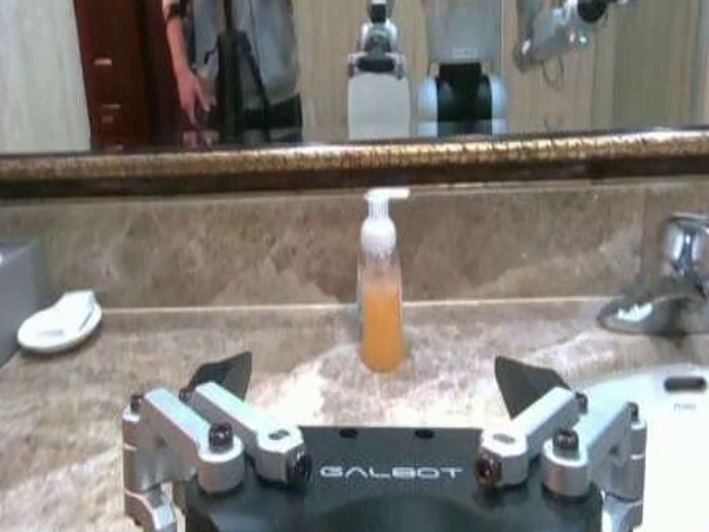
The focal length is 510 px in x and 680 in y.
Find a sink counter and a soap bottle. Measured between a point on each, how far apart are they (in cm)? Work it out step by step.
Sink counter: pixel (26, 480), depth ≈ 48.3 cm
Soap bottle: pixel (382, 290), depth ≈ 58.5 cm
Gap in the image plane ≈ 36.6 cm
Depth gap = 58.5 - 48.3 = 10.2 cm
Straight-line distance = sqrt(gap in the image plane^2 + depth gap^2) = sqrt(36.6^2 + 10.2^2) = 38.0 cm
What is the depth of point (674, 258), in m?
0.59
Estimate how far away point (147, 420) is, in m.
0.15
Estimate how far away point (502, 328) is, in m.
0.66
